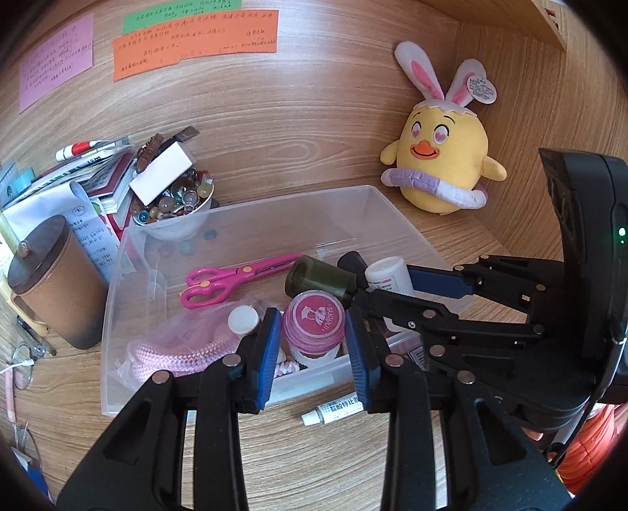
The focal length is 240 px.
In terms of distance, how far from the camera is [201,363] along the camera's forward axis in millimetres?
96

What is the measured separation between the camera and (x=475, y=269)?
5.44 inches

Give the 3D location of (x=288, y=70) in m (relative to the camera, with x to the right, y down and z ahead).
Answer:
(-0.034, -0.239, 0.245)

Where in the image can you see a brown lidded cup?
[51, 283]

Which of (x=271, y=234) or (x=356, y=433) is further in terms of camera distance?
(x=271, y=234)

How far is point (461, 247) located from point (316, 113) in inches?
11.22

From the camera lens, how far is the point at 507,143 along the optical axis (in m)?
0.257

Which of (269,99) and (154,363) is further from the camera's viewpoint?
(269,99)

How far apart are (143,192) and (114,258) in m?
0.084

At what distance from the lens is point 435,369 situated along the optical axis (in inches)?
3.28

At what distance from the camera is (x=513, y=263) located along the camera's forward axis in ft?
0.420

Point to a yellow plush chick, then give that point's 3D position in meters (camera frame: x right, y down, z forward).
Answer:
(441, 165), at (0.170, -0.120, 0.276)

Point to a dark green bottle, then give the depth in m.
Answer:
(320,277), 0.195 m

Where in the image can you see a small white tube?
(333, 407)

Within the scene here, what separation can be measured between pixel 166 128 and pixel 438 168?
1.182 feet

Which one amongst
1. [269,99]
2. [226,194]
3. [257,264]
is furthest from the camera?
[226,194]

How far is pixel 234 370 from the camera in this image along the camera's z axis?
73 millimetres

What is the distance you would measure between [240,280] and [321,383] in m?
0.121

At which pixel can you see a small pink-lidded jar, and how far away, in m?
(313, 320), 0.119 m

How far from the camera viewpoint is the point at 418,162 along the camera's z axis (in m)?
0.299

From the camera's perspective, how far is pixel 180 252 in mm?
215

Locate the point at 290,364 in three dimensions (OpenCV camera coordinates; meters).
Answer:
(-0.013, 0.059, 0.122)

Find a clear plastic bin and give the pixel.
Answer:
[251, 220]
